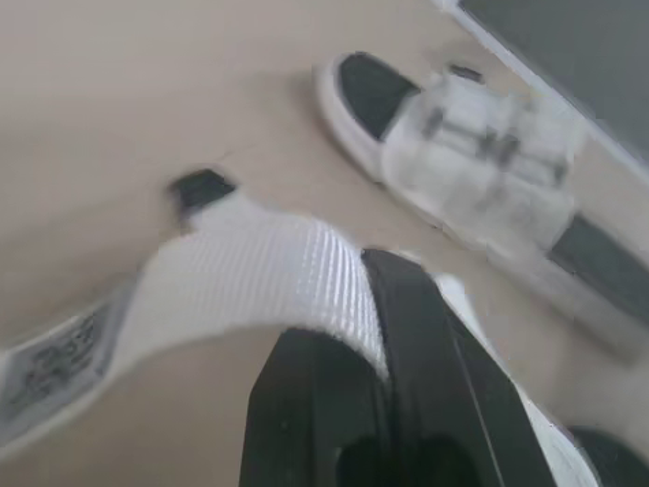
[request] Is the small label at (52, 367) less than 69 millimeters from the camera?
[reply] no
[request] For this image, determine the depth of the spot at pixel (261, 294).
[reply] 66 millimeters
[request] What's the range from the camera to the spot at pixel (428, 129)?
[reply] 261 millimeters
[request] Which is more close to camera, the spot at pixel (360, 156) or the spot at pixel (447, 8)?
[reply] the spot at pixel (360, 156)
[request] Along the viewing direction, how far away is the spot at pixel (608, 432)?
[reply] 237 millimeters
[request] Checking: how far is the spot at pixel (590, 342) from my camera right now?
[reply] 289 millimeters
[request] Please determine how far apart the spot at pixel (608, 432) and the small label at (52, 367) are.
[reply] 231 millimeters
